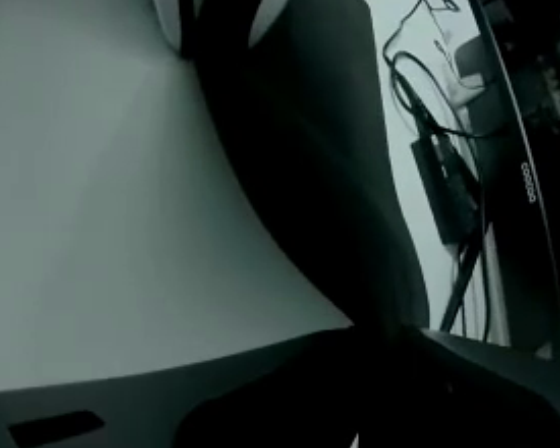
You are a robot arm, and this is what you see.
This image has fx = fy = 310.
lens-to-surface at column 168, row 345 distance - 168mm
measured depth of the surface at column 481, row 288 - 336mm
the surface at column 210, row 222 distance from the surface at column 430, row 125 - 278mm
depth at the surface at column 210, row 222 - 192mm
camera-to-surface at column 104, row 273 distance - 159mm
